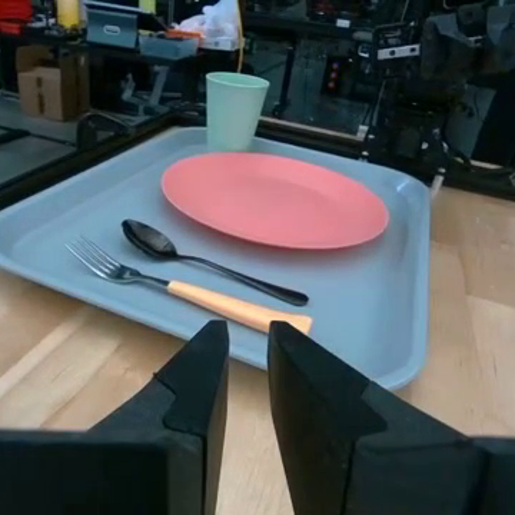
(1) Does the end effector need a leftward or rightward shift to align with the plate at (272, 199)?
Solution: right
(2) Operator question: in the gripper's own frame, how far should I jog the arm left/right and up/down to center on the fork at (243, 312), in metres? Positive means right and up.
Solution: [0.019, -0.100]
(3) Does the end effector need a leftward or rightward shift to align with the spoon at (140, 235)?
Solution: left
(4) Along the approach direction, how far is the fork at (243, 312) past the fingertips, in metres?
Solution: 0.221
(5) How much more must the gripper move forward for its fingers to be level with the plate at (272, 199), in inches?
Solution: 17.2
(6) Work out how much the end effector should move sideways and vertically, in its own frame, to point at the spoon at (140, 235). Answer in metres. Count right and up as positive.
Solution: [-0.069, -0.065]
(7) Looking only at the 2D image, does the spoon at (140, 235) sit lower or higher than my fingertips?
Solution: higher
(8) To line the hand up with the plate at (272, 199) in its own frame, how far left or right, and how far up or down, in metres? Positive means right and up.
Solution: [0.068, -0.060]
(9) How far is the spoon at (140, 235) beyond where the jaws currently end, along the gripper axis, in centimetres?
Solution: 30.7
